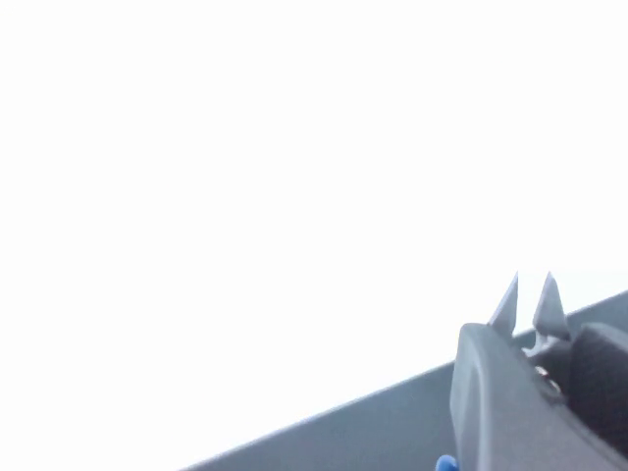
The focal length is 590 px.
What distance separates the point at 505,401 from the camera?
8.1cm

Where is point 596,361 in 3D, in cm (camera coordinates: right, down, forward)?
(4.6, 1.8, 9.7)

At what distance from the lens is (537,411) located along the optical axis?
0.079 meters

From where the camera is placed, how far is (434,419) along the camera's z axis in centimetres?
44.0

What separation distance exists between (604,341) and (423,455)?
0.344 metres

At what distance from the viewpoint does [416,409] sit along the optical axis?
1.469 ft

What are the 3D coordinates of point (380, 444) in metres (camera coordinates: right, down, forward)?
(0.050, 0.141, 0.432)

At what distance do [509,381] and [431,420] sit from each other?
14.67 inches

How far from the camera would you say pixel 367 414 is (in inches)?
17.80

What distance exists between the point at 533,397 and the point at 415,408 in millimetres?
384

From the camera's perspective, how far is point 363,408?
1.498 ft

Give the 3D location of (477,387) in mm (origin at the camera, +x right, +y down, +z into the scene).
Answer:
(24, 20, 87)

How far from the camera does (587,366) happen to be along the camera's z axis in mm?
100

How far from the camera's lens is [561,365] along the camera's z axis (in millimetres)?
109

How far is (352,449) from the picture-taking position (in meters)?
0.432
